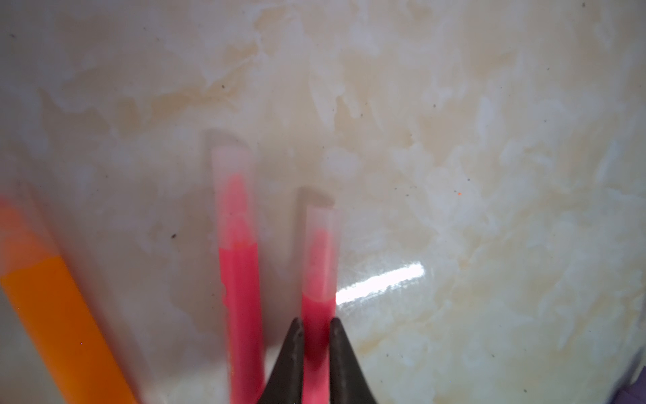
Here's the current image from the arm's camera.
**Range to the orange pen at 59,332?**
Roughly 81 mm

**what is distance of the surface at 296,28 to the camera**
Roughly 94 mm

**Find the distance between the surface at 263,371 and the camera.**
Roughly 105 mm

**From the viewpoint of this shot, is the surface at 565,144 under 200 mm away? Reply YES or NO.**
YES

**Find the distance between the pink-red pen at 316,307 and the camera.**
Roughly 104 mm

**How far away from the viewer does the surface at 124,245 sit?**
Roughly 92 mm

**Depth estimate for the surface at 158,289, please.**
Roughly 95 mm

